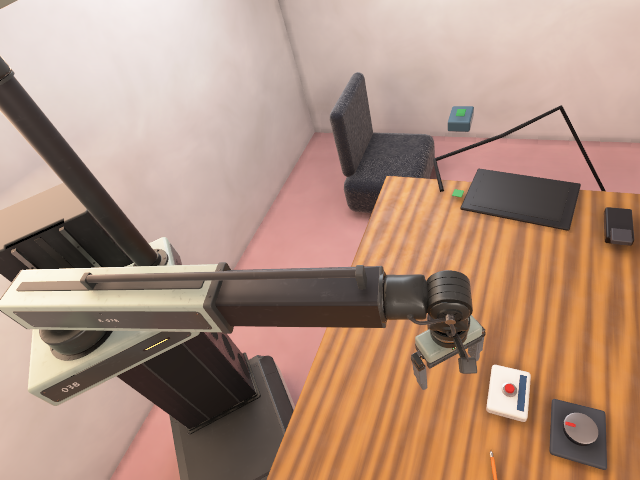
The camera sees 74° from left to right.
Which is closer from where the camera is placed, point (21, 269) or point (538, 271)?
point (21, 269)

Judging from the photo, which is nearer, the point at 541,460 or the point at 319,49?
the point at 541,460

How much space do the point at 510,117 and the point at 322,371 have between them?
7.208 ft

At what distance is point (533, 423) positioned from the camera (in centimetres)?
100.1

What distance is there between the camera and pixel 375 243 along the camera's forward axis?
147.2cm

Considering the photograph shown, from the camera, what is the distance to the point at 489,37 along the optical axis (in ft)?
7.708

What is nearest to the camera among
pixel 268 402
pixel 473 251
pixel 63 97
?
pixel 473 251

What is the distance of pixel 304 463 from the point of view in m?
1.057

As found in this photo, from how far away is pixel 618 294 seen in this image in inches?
45.62

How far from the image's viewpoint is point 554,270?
1250 millimetres

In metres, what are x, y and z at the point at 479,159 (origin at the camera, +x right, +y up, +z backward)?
(1.018, 0.514, -2.707)

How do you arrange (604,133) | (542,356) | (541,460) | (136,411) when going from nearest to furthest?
(541,460)
(542,356)
(136,411)
(604,133)

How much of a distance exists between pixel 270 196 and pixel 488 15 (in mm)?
1635

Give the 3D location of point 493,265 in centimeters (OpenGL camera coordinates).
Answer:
(53.5, -7.9, -130.8)

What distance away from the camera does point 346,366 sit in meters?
1.200

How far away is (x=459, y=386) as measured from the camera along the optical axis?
109.4cm

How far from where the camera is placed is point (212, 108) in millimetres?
2197

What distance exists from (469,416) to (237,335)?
1447 mm

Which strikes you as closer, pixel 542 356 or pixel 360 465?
pixel 360 465

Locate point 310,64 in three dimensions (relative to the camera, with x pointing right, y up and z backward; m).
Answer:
(-0.064, 1.191, -2.881)

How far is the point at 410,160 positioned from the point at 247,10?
123.9 centimetres

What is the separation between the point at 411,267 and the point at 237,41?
1.676 metres

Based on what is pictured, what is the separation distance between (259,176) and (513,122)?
164.0 cm
